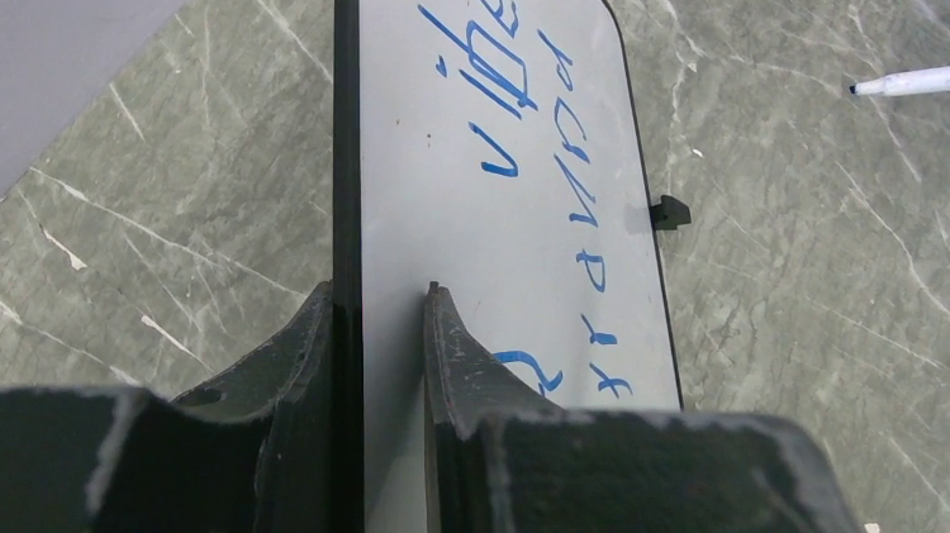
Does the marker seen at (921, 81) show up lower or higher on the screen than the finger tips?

In the picture, the marker seen at (921, 81) appears higher than the finger tips.

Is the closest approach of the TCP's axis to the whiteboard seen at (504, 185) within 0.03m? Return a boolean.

false

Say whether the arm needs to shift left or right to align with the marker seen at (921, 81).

Right, no doubt.

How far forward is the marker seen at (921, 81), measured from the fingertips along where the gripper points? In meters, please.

Around 0.08m to go.

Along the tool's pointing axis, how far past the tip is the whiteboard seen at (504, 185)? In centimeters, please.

Close to 6cm.

